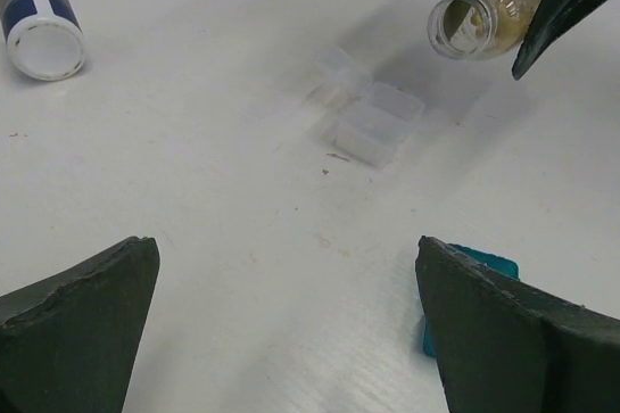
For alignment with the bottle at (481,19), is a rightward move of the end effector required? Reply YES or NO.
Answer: YES
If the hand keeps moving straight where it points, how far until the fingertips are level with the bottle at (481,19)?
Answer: 14.9 centimeters
